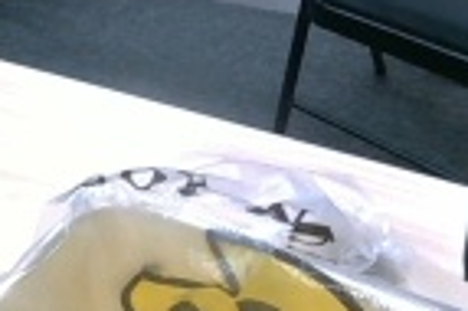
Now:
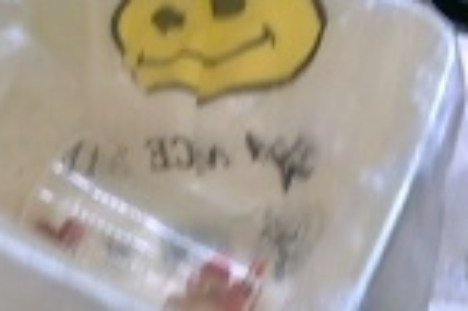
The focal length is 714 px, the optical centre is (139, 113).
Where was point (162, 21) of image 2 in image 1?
out of view
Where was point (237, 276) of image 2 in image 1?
out of view
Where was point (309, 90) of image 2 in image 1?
out of view
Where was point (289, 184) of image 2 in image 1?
out of view
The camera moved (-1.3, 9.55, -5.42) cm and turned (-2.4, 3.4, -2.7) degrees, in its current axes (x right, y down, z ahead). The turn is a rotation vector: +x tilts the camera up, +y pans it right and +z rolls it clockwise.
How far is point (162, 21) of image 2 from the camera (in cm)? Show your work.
Same point in image 1: out of view, so can't triangulate
Estimated depth ≈ 29.5 cm
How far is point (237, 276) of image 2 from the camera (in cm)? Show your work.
Same point in image 1: out of view, so can't triangulate
Estimated depth ≈ 32.5 cm
